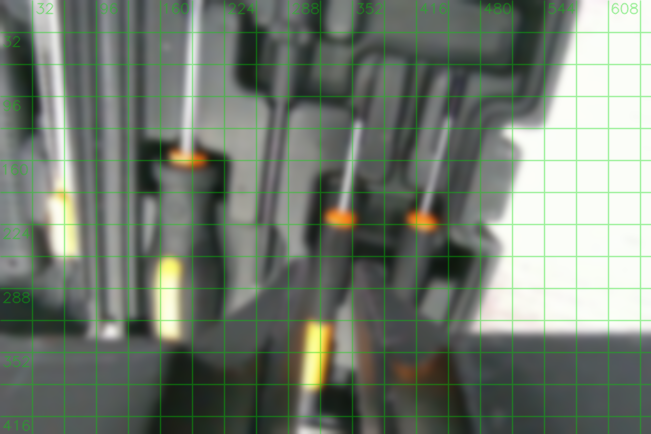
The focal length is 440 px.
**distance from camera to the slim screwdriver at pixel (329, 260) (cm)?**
16.9

